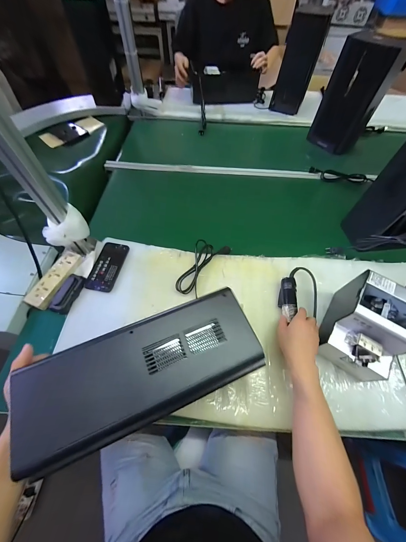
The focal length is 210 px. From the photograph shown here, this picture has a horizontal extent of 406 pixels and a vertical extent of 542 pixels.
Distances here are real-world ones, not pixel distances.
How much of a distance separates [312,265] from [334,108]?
0.784 m

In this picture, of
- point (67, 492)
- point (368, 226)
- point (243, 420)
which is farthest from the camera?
point (67, 492)

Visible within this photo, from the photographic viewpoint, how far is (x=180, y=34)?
1284 millimetres

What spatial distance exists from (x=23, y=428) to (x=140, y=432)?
1.311ft

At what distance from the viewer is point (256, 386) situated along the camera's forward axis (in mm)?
473

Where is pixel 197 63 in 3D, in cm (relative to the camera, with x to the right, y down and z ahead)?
(-3.5, -127.4, 130.8)

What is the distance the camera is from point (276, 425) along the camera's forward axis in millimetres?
441

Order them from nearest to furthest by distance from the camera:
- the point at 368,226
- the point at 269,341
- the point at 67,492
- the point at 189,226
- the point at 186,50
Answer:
the point at 269,341, the point at 368,226, the point at 189,226, the point at 67,492, the point at 186,50

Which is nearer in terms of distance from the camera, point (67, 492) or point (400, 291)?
point (400, 291)

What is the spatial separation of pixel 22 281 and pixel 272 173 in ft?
3.521

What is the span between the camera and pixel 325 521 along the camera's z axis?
301 millimetres

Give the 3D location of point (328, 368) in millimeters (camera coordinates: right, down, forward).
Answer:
(294, 228, 500)

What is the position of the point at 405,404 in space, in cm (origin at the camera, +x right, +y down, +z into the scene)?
(44.0, 29.1, 46.3)

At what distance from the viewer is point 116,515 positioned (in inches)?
17.78

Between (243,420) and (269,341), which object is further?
(269,341)

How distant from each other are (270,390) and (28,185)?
26.33 inches

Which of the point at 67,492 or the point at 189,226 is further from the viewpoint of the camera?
the point at 67,492

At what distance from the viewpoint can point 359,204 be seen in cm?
67.7

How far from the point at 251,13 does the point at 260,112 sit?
0.541m

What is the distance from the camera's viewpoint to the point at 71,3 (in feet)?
2.617

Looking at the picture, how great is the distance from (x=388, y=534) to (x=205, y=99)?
2.044m

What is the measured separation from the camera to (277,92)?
1112 mm

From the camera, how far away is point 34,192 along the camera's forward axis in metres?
0.442
